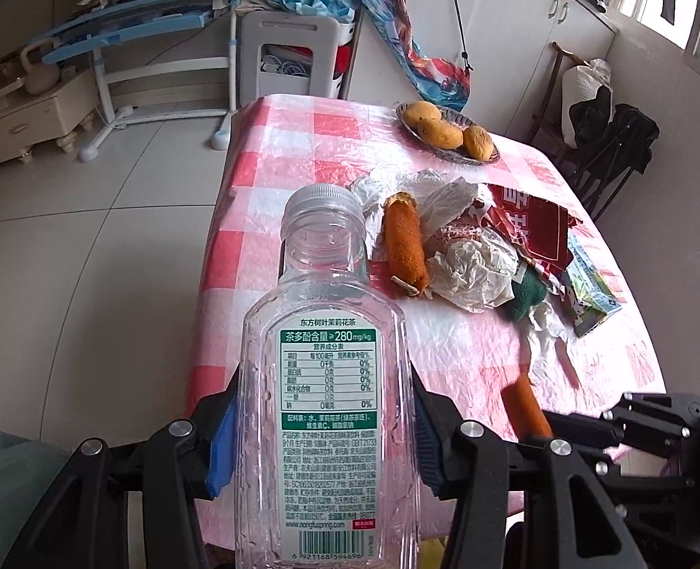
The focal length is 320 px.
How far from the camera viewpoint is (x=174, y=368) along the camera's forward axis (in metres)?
0.564

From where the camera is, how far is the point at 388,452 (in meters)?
0.081

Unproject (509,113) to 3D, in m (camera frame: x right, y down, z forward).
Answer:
(0.767, -0.793, 1.203)

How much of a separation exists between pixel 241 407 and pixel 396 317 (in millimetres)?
58

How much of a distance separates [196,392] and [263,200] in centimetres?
16.9

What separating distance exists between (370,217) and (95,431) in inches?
25.97

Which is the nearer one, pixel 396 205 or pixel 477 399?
pixel 477 399

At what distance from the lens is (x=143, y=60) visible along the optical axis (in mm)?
908

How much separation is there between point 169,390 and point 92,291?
13.65 inches

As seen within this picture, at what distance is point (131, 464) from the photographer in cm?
5.8

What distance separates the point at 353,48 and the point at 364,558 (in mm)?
1275

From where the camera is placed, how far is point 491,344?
227 mm

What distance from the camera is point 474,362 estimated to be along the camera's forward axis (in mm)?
214

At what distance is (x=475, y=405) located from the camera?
0.639 ft

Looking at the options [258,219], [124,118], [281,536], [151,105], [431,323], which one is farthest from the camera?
[151,105]

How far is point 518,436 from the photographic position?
5.39 inches

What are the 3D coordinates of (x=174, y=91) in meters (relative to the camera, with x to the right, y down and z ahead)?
(-0.793, -0.907, 1.114)

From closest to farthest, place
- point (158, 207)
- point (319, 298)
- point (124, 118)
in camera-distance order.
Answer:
point (319, 298)
point (158, 207)
point (124, 118)

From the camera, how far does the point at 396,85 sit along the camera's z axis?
1080 millimetres

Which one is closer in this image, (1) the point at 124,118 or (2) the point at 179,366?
(2) the point at 179,366

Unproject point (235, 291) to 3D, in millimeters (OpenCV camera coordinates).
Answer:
(-77, 5, 204)

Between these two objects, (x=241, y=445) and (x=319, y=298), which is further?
(x=319, y=298)

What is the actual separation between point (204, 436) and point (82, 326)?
0.755 metres
